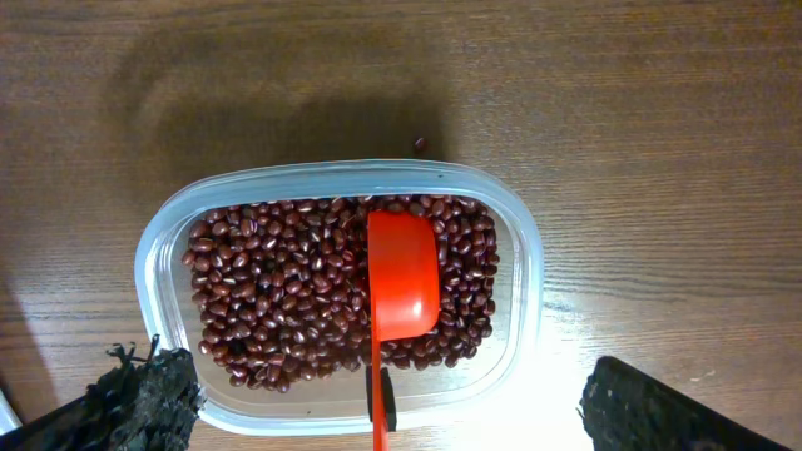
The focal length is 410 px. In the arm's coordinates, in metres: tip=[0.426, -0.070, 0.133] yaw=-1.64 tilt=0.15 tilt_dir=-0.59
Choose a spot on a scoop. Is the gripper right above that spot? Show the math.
Scoop: at (402, 252)
Going straight down, the gripper lands at: (384, 253)
Offset right in the image ≈ 0.008 m
Offset up in the image ≈ 0.000 m
Image right, in the arm's axes = (cos(yaw), sin(yaw)) = (cos(-1.64), sin(-1.64)) = (-0.069, -0.998)
Image up, in the arm's axes = (-sin(yaw), cos(yaw)) = (0.998, -0.069)
Move = offset right × image right + offset up × image up = 0.008 × (-0.069, -0.998) + 0.000 × (0.998, -0.069) = (-0.001, -0.008) m
Goal = tip + move = (0.426, -0.070) + (-0.001, -0.008) = (0.425, -0.078) m
Distance to move = √((-0.001)² + (-0.008)²) = 0.008 m
Lined up (within 0.02 m)? 0.008 < 0.02, so yes
